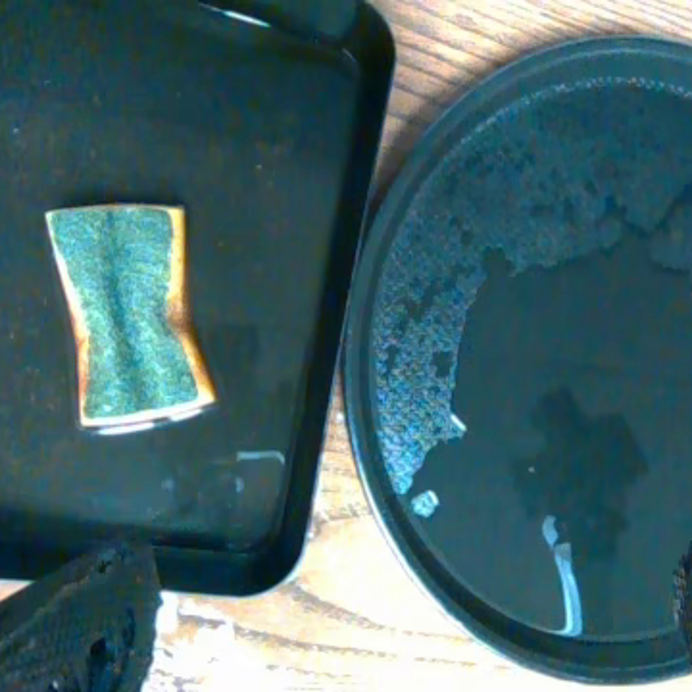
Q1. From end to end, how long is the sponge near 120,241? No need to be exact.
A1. About 9 cm.

